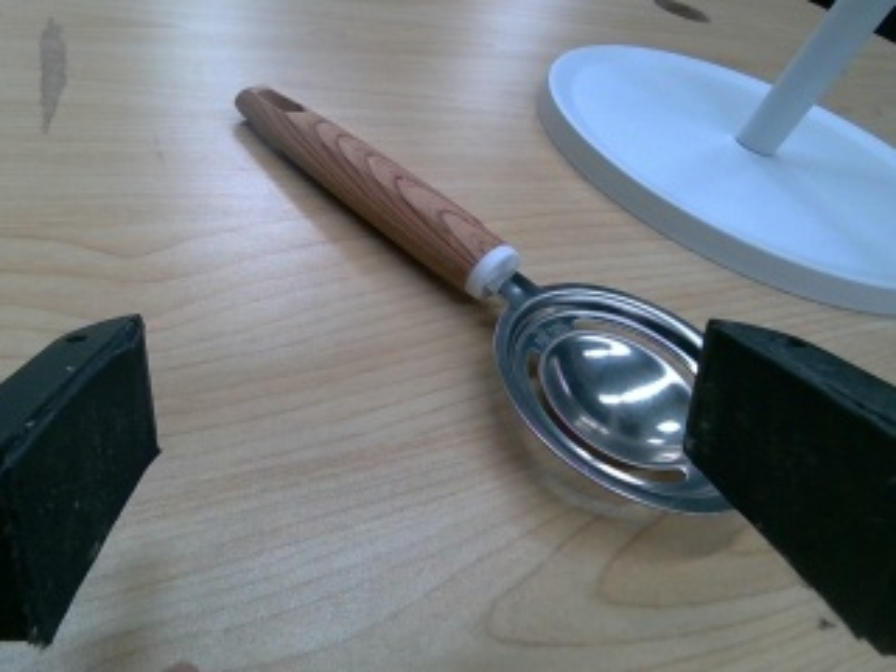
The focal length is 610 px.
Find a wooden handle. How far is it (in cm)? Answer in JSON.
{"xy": [404, 208], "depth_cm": 18.2}
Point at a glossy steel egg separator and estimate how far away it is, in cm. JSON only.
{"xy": [595, 351], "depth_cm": 15.9}
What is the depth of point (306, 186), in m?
0.207
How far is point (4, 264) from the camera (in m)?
0.155
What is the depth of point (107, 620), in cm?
10.5
